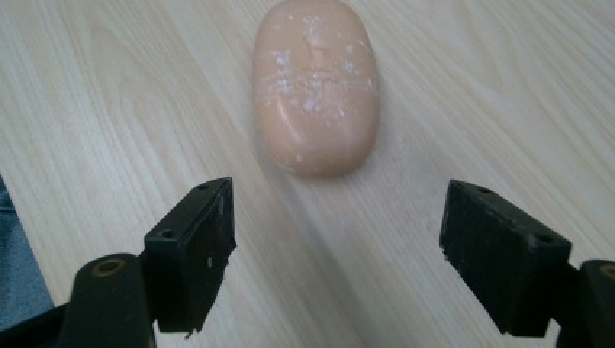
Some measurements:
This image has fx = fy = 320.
[request] Give an estimate of the distance between point x=514, y=79 and point x=441, y=41.
a: 1.7 inches
b: 0.3 inches
c: 1.0 inches
d: 0.6 inches
[reply] a
[request] Please tell me the depth of point x=441, y=41 as seen from the camera.
a: 9.9 inches
b: 6.8 inches
[reply] b
[request] What is the Euclidean distance between point x=486, y=254 and point x=585, y=241?
a: 15.5 inches
b: 2.4 inches
c: 4.4 inches
d: 8.3 inches
[reply] c
